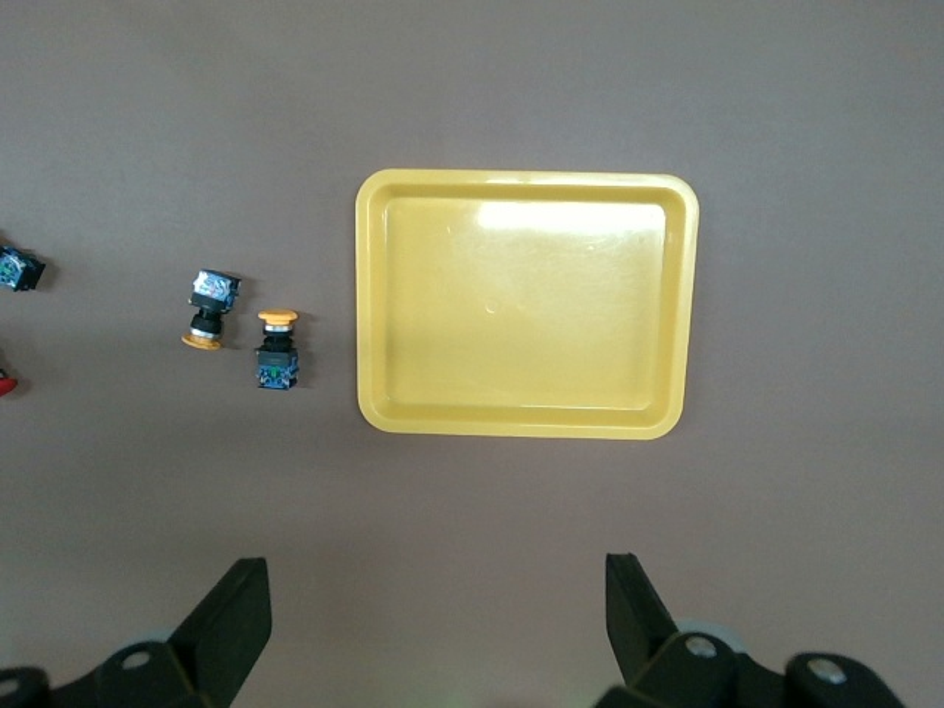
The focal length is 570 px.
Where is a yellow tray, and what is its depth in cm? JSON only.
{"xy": [525, 295], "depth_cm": 59.4}
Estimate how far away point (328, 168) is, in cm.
58.1
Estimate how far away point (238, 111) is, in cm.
57.5
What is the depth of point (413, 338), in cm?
60.6
